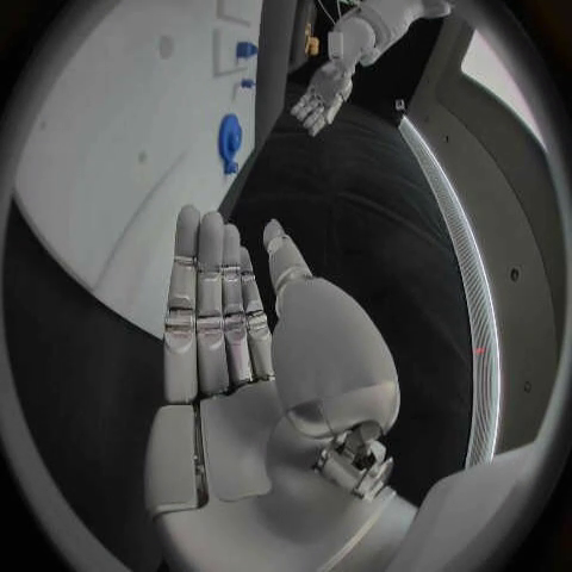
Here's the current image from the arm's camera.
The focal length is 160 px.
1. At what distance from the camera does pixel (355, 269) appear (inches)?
28.5 in
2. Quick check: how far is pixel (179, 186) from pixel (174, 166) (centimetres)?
2.3 cm
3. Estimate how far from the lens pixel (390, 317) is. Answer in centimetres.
66.4 cm
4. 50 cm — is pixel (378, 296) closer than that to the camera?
nope
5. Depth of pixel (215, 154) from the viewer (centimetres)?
20.4 cm
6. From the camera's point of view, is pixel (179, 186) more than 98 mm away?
yep
